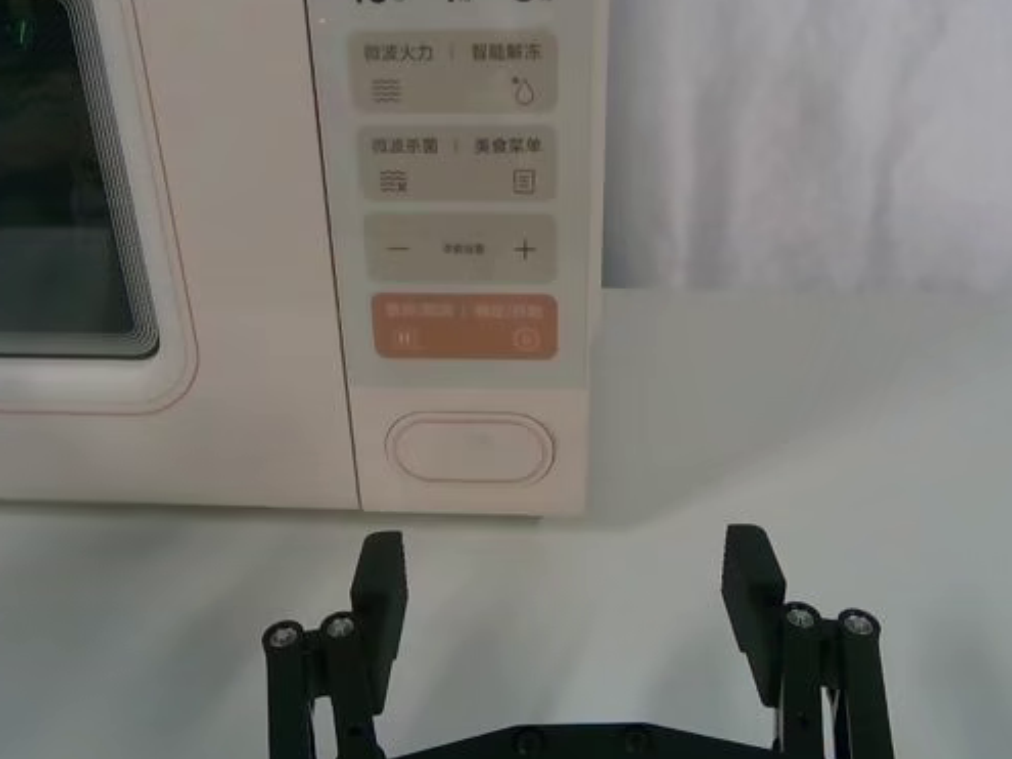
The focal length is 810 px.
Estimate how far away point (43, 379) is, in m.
0.276
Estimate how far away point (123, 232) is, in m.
0.255
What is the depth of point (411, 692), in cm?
23.5
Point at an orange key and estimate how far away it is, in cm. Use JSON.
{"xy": [463, 326], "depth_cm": 25.7}
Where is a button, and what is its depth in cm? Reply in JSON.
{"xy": [469, 449], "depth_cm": 27.6}
